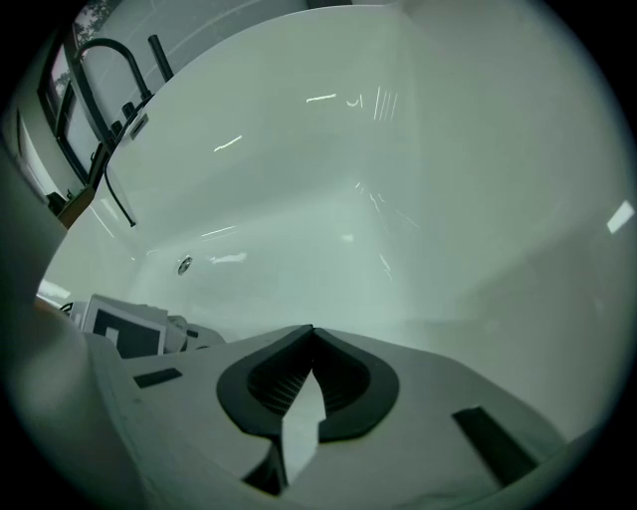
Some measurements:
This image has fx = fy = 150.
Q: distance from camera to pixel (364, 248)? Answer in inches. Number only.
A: 11.3
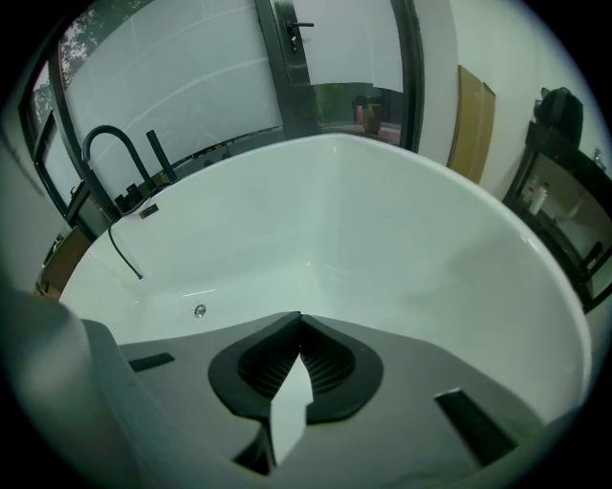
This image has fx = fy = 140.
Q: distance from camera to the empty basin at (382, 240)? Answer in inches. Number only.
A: 10.0
